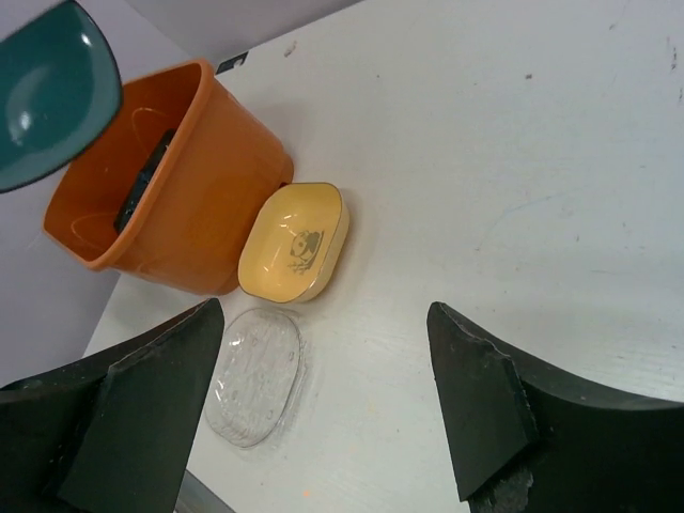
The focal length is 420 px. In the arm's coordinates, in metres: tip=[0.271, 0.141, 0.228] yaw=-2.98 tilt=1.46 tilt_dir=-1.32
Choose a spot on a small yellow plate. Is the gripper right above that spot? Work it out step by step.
Small yellow plate: at (289, 259)
Spot straight below the gripper: (514, 410)
Gap right in the picture ~ -0.227 m
Gap up in the picture ~ 0.200 m
Picture right, in the arm's axes = (cos(yaw), sin(yaw)) = (cos(-2.98), sin(-2.98)) = (-0.987, -0.161)
Picture up, in the arm's axes = (-sin(yaw), cos(yaw)) = (0.161, -0.987)
Move = gap right * picture right + gap up * picture up = -0.227 * (-0.987, -0.161) + 0.200 * (0.161, -0.987) = (0.256, -0.161) m
Goal = tip + move = (0.271, 0.141) + (0.256, -0.161) = (0.527, -0.020) m
Distance to move = sqrt(0.256**2 + (-0.161)**2) = 0.302 m
Lined up (within 0.02 m)? 0.302 >= 0.02, so no
